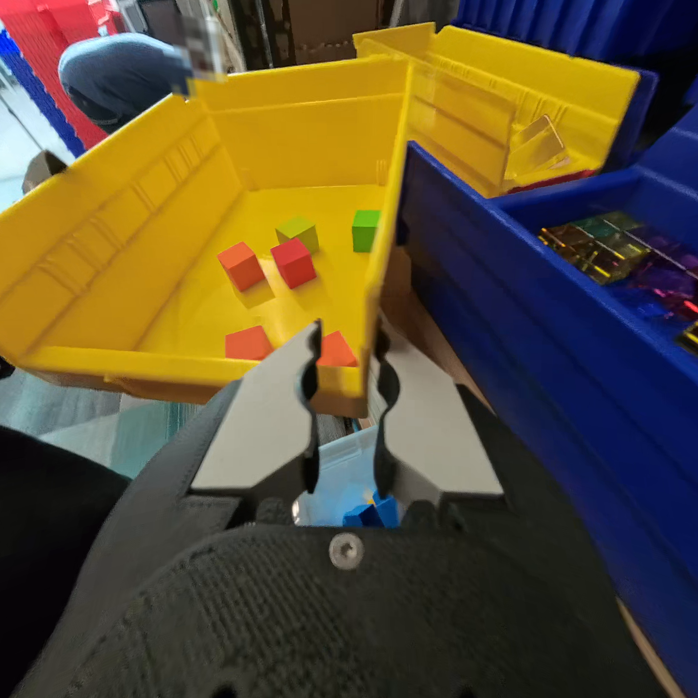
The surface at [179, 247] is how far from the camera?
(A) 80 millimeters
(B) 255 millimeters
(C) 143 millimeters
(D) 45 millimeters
B
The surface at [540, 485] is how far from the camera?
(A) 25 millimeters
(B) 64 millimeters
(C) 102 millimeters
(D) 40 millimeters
B
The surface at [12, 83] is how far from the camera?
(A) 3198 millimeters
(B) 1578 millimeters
A
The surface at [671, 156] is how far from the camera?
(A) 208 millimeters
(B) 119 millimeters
A
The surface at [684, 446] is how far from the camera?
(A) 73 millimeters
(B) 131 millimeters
A
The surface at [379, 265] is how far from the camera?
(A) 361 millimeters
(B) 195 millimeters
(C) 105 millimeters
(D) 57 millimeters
C
